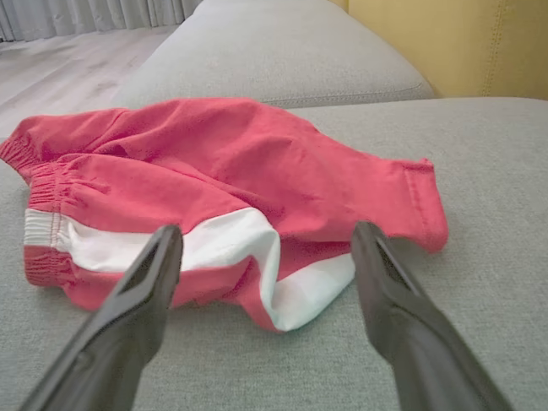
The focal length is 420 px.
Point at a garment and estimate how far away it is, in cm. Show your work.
Location: (216, 166)
Edge pixels: (30, 188), (446, 236)
Size in pixels = √((446 - 30)² + (236 - 188)²) = 419 px
Physical size ≈ 24.0 cm
Distance from the camera = focal length · physical size / size in pixels = 420 · 24.0 / 419 = 24.1 cm
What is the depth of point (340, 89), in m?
0.646
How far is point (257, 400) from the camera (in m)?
0.185
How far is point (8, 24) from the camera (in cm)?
362.0
